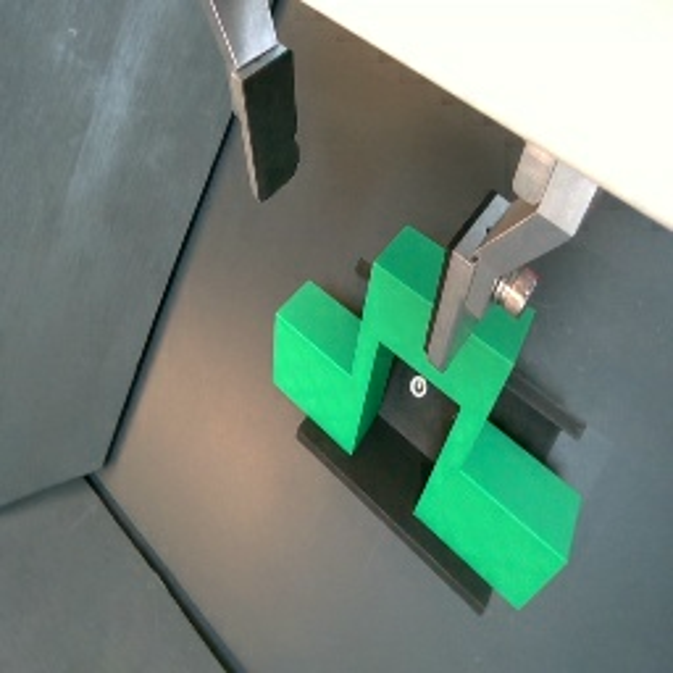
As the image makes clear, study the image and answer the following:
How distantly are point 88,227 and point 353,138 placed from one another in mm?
194

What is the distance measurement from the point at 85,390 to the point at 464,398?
0.947 ft

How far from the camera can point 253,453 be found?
29.3 cm

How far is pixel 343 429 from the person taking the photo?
228 mm

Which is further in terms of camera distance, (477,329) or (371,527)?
(371,527)

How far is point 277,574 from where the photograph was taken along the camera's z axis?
0.928 ft

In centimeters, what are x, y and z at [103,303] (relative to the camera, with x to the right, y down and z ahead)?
(-17.0, -1.8, 30.7)

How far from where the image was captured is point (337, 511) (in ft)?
0.88

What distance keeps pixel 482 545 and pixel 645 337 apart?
0.12 m

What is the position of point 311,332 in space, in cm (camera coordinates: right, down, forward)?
(-0.9, -0.1, 21.9)

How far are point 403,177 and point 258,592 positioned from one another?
0.23 metres

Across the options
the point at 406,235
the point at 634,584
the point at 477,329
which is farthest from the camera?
the point at 634,584

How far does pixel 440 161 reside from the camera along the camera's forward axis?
25.1cm

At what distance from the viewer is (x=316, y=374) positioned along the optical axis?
0.22m

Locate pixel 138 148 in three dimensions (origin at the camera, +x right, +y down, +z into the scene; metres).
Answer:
(-0.136, -0.100, 0.289)

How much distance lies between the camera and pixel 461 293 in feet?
0.36

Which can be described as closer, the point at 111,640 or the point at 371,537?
the point at 371,537

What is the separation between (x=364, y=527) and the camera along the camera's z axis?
0.26 meters

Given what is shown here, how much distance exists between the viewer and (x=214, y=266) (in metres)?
0.31

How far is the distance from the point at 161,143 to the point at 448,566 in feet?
0.91

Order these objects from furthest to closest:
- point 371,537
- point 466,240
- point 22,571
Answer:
point 22,571 > point 371,537 > point 466,240

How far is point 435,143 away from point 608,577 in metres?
0.20

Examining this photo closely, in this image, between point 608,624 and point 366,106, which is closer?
point 608,624
